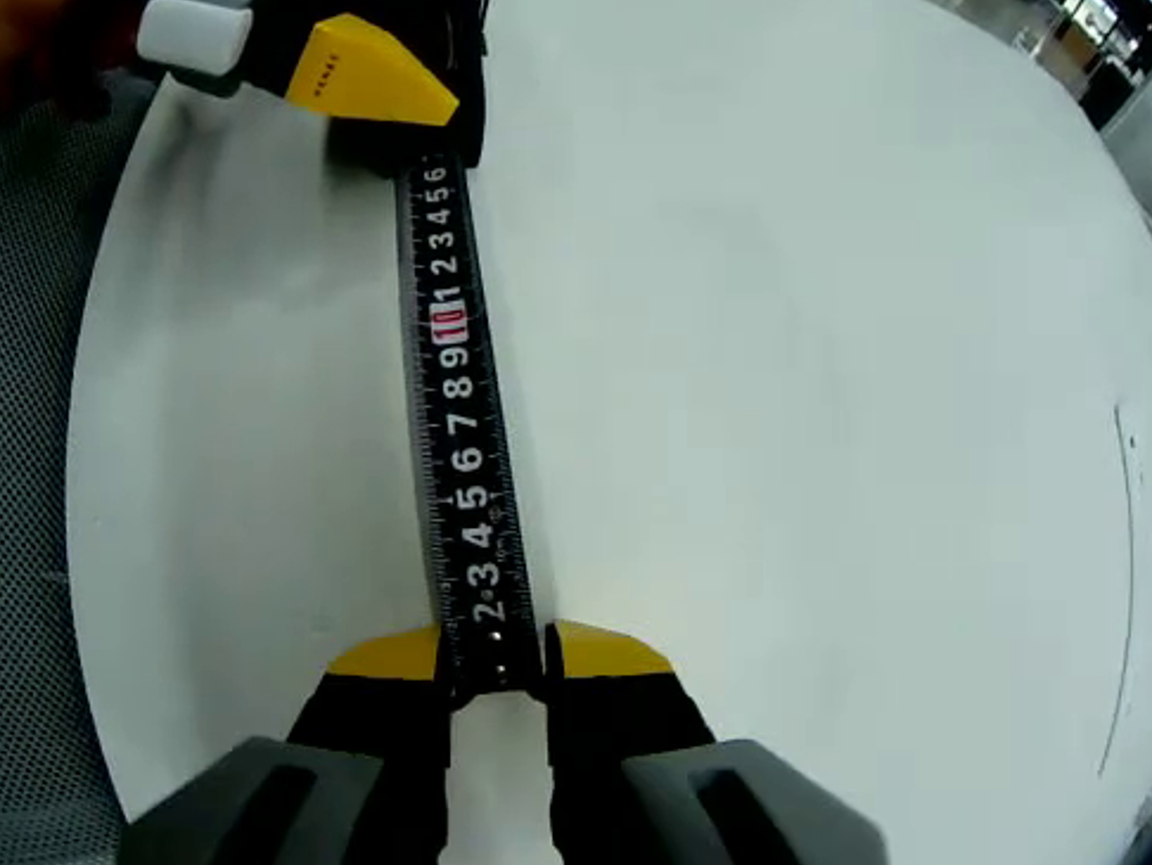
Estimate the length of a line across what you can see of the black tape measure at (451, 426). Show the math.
True size ≈ 2.2 cm
Edges: (414, 432), (501, 419)
Size in the image = √((501 − 414)² + (432 − 419)²) = 88 px
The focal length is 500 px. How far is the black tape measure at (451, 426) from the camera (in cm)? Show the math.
Depth = focal length × true size ÷ size in the image = 500 × 2.2 ÷ 88 = 12.5 cm
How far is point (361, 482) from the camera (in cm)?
14.3
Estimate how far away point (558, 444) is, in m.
0.145
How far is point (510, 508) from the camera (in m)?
0.119
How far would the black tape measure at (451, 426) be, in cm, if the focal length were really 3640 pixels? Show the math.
Depth = focal length × true size ÷ size in the image = 3640 × 2.2 ÷ 88 = 91.0 cm
